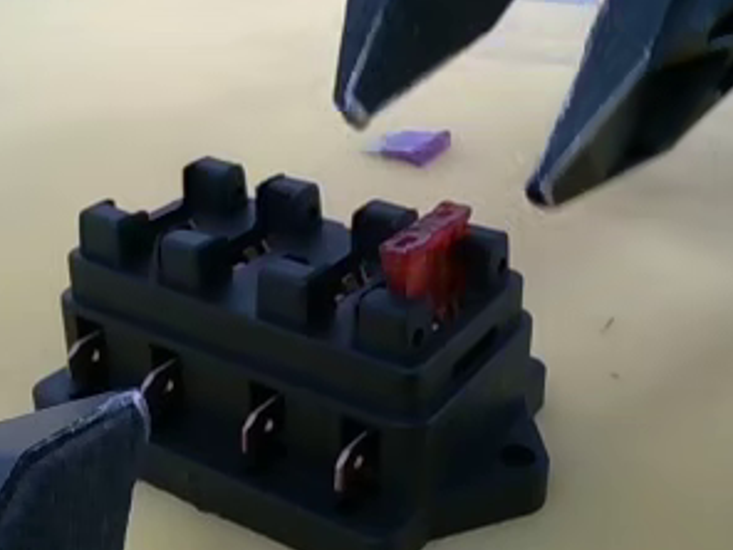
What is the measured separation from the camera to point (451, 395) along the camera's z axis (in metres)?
0.129

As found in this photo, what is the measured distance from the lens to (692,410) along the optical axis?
160 millimetres

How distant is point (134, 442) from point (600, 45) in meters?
0.070

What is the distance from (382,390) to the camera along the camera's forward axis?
12.6 centimetres

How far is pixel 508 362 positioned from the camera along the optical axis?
14.3 cm

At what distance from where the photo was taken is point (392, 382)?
0.124 m

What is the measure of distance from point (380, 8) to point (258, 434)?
0.061 meters

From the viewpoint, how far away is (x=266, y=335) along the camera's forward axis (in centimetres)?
13.4

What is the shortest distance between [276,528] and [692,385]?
78 millimetres

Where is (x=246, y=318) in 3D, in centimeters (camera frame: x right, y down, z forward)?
(-1.7, 0.6, 13.5)

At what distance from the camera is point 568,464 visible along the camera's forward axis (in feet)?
0.484

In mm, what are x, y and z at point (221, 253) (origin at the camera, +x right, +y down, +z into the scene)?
(-21, -3, 143)

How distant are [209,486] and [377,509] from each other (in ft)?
0.082

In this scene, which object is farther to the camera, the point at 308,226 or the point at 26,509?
the point at 308,226

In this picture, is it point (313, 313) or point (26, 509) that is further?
point (313, 313)

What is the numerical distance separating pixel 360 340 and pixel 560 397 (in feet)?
0.164

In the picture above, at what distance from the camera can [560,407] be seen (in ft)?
0.526

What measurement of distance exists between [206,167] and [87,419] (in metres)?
0.069

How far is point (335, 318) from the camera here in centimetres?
13.4

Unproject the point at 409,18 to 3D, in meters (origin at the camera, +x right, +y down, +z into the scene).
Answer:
(0.006, -0.035, 0.137)
